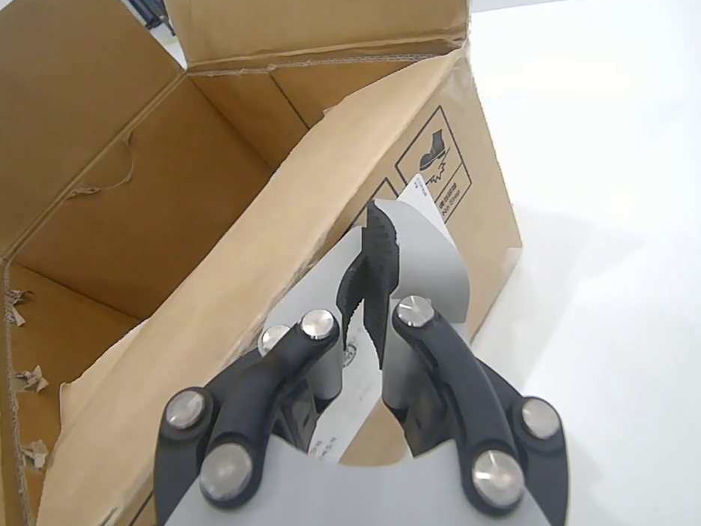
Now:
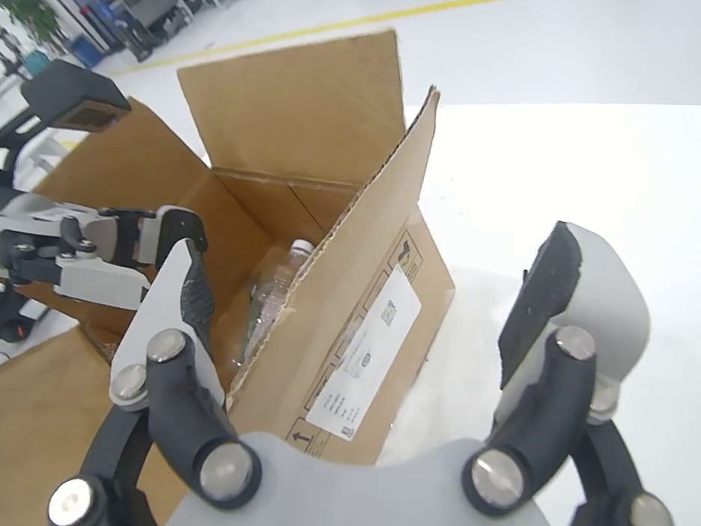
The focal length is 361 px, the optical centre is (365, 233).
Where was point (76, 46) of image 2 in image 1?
hidden
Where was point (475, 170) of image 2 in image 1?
[509, 79]
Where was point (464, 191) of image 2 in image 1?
[492, 105]
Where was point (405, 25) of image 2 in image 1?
out of view
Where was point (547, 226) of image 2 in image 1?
[612, 139]
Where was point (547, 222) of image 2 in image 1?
[612, 133]
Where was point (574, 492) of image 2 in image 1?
out of view
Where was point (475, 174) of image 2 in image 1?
[508, 84]
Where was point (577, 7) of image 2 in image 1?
out of view
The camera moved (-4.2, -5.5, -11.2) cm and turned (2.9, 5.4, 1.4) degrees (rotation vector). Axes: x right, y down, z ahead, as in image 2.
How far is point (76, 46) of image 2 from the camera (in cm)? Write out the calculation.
Match in image 1: hidden, so can't triangulate
Estimated depth ≈ 492.4 cm
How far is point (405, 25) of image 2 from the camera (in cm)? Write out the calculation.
Match in image 1: out of view, so can't triangulate
Estimated depth ≈ 222.6 cm
